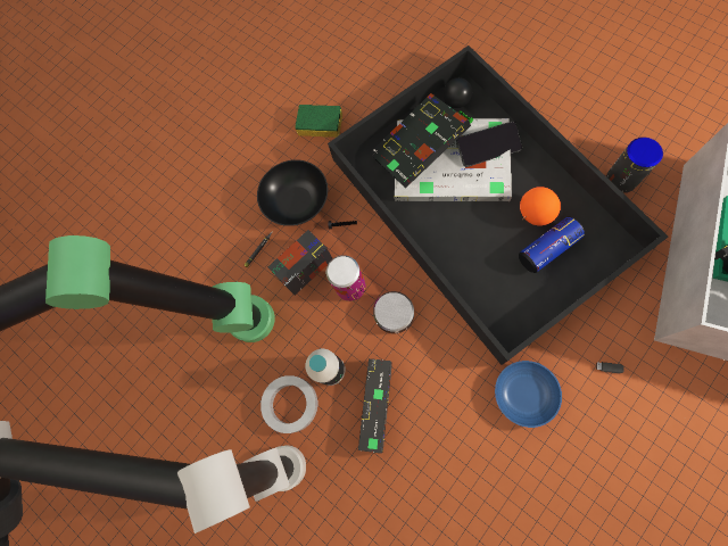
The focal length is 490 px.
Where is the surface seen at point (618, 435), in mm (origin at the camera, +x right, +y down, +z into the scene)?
(481, 307, 922)

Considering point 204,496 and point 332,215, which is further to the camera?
point 332,215

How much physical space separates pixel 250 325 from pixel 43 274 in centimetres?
36.7

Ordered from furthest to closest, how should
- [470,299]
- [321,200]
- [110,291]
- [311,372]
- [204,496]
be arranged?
1. [321,200]
2. [470,299]
3. [311,372]
4. [110,291]
5. [204,496]

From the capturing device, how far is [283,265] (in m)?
1.010

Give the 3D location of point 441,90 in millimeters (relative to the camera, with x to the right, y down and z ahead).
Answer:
(188, -441, 1177)

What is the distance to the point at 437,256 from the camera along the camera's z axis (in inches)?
41.67

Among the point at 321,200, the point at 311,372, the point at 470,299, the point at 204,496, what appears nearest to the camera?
the point at 204,496

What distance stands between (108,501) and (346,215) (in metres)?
0.773

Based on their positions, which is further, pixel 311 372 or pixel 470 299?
pixel 470 299

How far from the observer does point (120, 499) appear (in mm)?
987

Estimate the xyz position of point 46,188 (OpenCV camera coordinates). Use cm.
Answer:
(-80.0, -21.3, 122.5)

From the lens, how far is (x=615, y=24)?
1180 millimetres

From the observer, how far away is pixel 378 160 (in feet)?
3.632

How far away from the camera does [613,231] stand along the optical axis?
1032 millimetres

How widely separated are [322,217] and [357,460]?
1.728ft

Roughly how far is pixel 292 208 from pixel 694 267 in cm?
81.4

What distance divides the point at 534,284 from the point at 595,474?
1.233 ft

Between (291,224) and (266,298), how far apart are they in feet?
0.566

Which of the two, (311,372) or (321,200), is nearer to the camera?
(311,372)

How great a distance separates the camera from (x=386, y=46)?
4.055ft

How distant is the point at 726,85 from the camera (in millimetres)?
1103

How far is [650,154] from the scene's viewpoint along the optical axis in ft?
3.106
